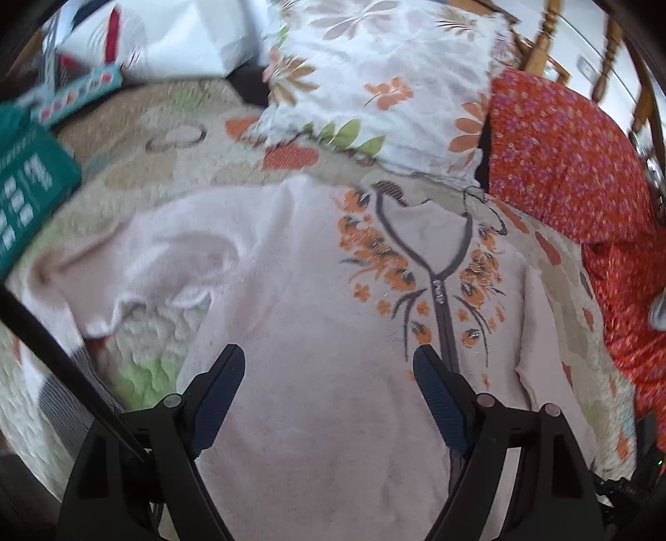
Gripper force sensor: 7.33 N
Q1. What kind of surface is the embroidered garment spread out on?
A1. It is spread out on a quilted, patterned cover that looks like a bedspread.

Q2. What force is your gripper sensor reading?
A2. My gripper force sensor reads 7.33 N.

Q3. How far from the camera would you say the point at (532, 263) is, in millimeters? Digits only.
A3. 355

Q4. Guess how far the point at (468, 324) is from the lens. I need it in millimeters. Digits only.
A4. 241

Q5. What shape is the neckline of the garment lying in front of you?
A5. It is a rounded neckline that narrows to a V at the front.

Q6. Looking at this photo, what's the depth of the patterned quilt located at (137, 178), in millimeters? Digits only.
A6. 257

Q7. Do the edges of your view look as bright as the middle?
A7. No, the corners of the image are darker than the middle.

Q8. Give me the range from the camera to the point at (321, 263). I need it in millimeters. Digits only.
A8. 260

